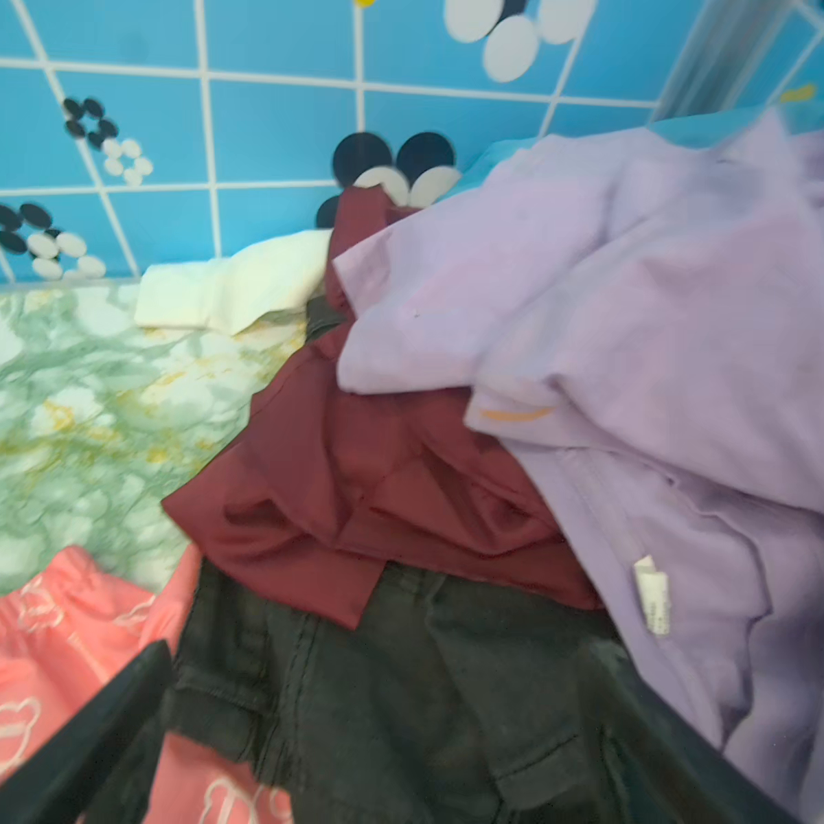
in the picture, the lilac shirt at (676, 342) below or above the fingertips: Above.
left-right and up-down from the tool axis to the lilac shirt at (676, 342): Right: 12.0 centimeters, up: 2.7 centimeters.
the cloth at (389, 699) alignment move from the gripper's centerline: Right: 1.1 centimeters, down: 13.7 centimeters.
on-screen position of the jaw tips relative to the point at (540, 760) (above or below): Above.
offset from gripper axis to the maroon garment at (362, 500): Left: 0.2 centimeters, down: 6.9 centimeters.
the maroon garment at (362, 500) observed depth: 24.9 centimeters.
